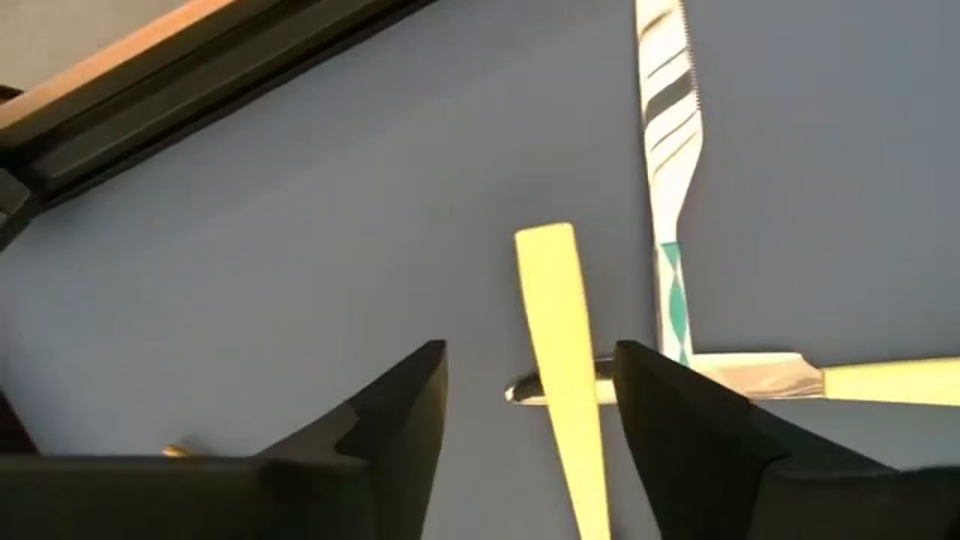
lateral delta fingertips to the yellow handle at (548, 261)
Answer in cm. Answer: 1.0 right
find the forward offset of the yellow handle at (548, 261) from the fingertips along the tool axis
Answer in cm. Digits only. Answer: 4.9
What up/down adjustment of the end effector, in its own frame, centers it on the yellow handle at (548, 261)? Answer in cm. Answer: 0.7 up
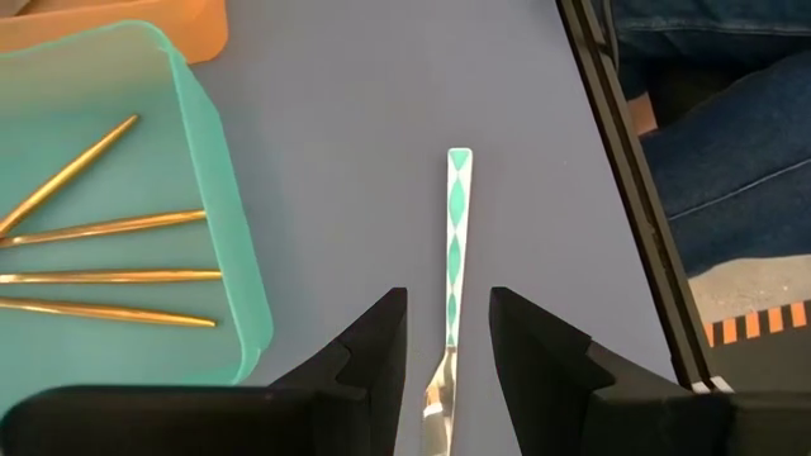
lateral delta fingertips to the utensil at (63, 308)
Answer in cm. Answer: 20.8 left
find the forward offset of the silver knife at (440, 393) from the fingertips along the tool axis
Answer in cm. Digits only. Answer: 9.3
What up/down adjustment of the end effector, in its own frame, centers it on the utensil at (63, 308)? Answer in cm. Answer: 6.5 down
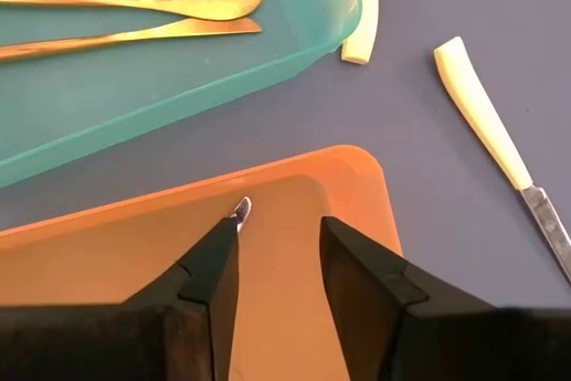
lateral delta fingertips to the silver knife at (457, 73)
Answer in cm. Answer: 12.9 right
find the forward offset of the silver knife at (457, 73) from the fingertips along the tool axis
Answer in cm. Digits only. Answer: 14.5
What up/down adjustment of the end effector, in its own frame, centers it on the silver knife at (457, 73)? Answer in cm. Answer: 4.1 up
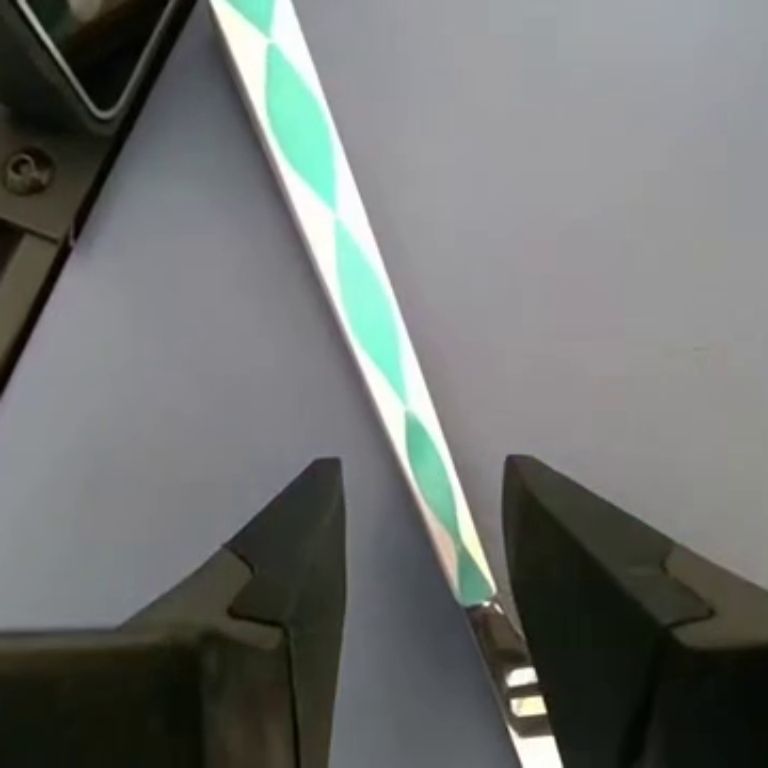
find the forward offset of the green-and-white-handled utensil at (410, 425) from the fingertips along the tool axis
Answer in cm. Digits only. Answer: 2.4
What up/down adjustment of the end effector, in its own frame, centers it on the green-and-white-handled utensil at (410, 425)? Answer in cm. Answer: 0.3 up
